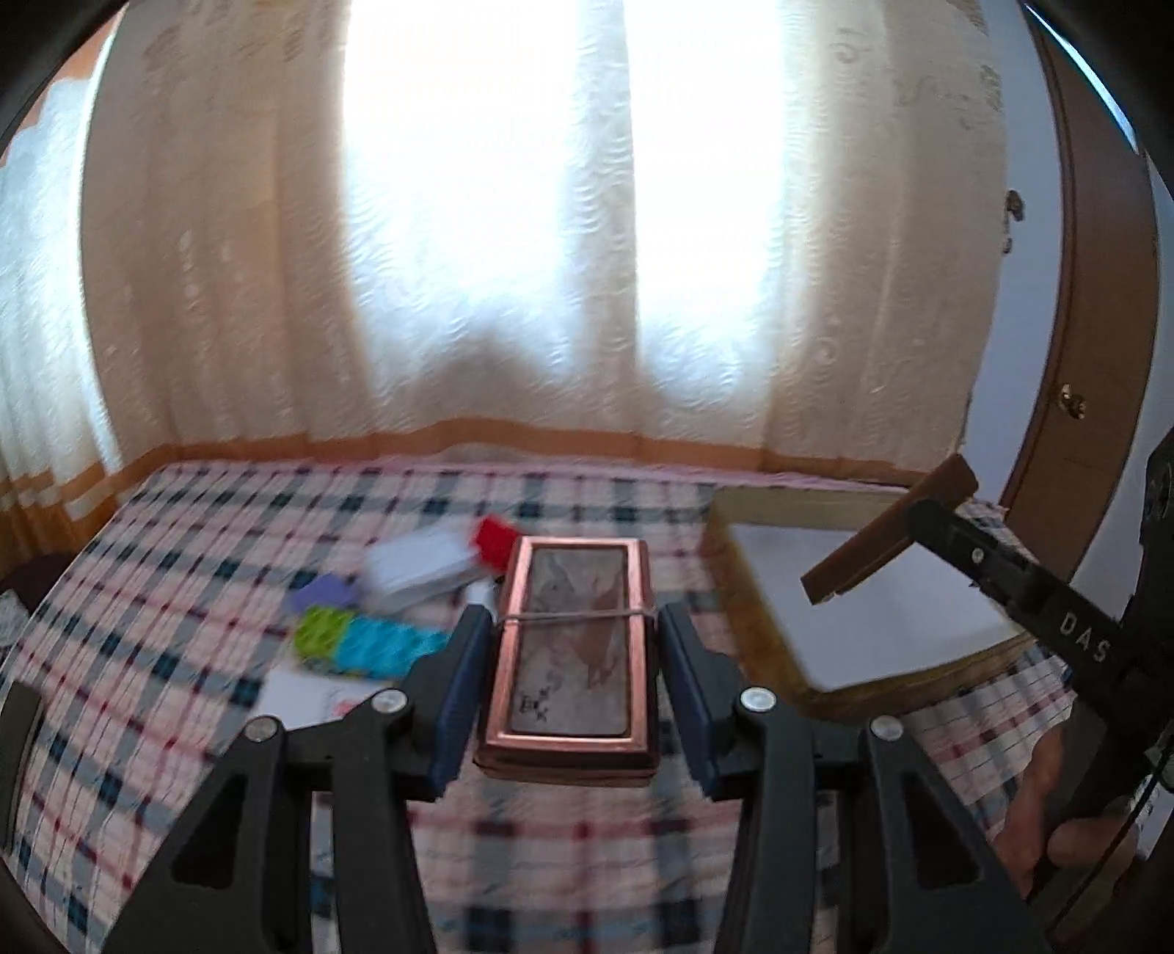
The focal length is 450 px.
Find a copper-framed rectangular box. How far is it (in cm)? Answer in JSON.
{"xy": [601, 743], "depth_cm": 8.4}
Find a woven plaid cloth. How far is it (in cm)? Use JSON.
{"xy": [646, 859], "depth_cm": 15.6}
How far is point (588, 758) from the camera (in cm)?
8.3
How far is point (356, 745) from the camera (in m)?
0.061
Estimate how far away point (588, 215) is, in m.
0.316
